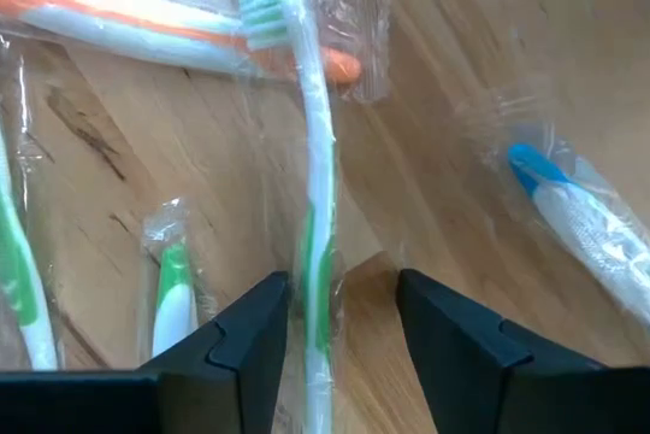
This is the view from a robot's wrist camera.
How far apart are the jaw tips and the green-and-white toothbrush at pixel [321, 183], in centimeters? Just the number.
3.0
